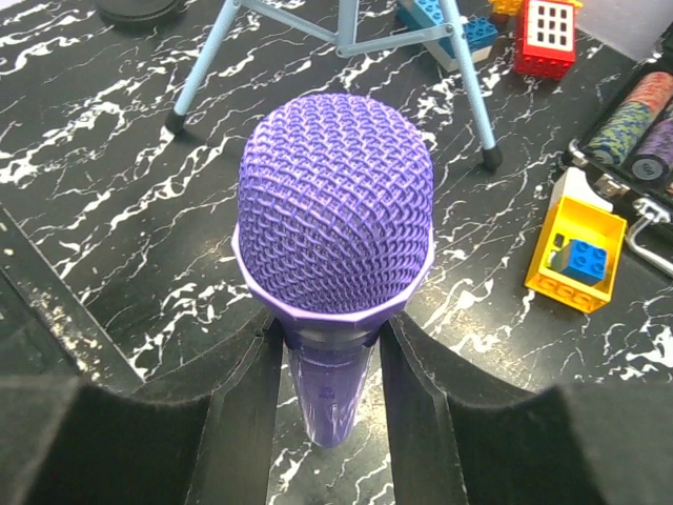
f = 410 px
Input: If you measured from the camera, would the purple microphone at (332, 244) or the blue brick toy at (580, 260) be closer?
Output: purple microphone
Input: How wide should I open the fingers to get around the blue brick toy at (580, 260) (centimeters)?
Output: 4.3
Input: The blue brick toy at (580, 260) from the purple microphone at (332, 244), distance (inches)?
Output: 14.4
